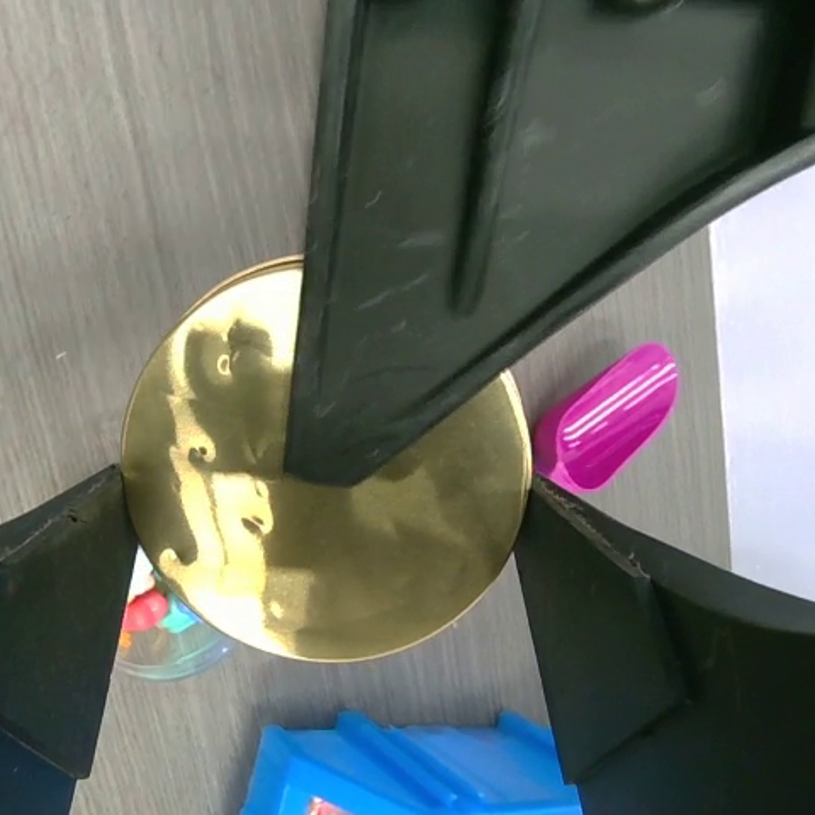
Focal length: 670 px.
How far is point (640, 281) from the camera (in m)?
0.51
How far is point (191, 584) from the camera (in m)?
0.14
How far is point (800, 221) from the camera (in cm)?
49.7
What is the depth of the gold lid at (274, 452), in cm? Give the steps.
Real span: about 8.0 cm
Edge pixels: (139, 378), (496, 574)
Span in the image = sqrt((496 - 139)^2 + (574 - 378)^2) = 407 px
Depth = focal length * real span / span in the image = 670 * 8.0 / 407 = 13.2 cm
